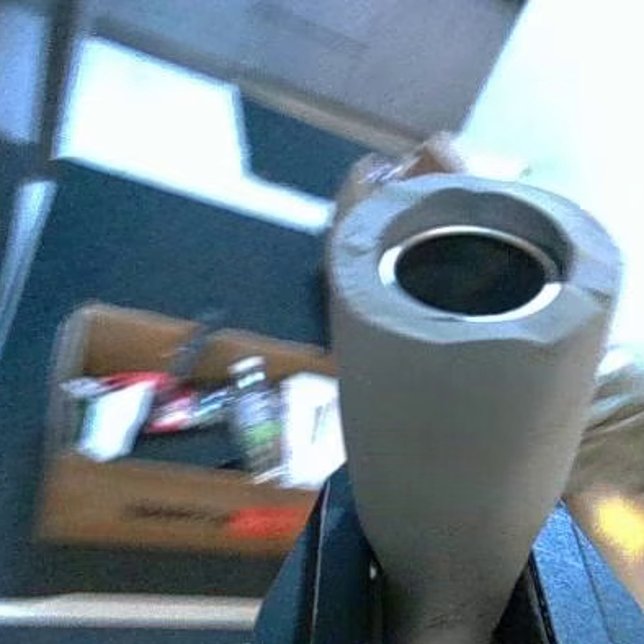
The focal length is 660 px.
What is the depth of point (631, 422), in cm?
95.3
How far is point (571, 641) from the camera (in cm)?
6.9
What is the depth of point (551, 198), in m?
0.07
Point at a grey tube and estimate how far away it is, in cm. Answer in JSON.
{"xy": [474, 286], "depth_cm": 7.1}
